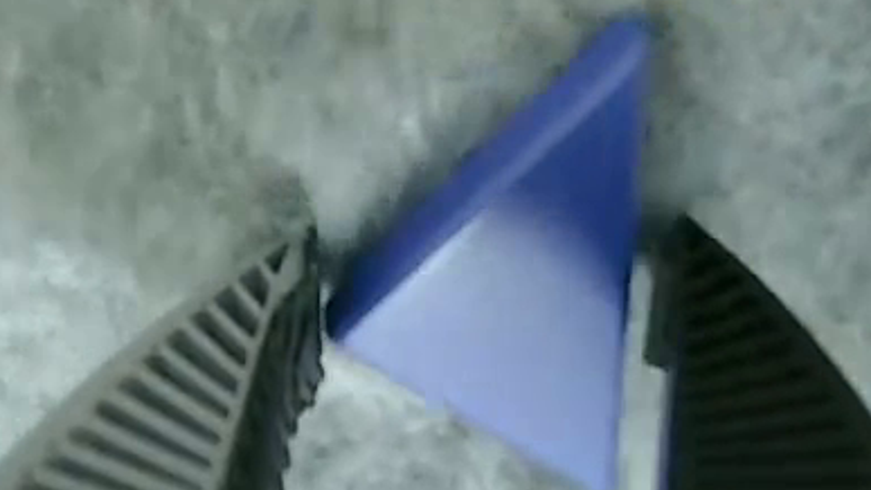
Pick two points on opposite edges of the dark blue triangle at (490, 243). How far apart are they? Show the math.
True span ≈ 3.2 cm
Opposite edges: (388, 234), (635, 256)
Span in pixels = sqrt((635 - 388)^2 + (256 - 234)^2) = 248 px
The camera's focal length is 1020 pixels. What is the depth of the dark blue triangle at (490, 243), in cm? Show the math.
Depth = focal length * true span / span in pixels = 1020 * 3.2 / 248 = 13.2 cm
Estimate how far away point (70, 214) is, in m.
0.13
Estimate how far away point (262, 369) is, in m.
0.10
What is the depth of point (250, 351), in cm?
10.4
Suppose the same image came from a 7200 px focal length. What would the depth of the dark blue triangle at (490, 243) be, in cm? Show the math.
Depth = focal length * true span / span in pixels = 7200 * 3.2 / 248 = 92.9 cm
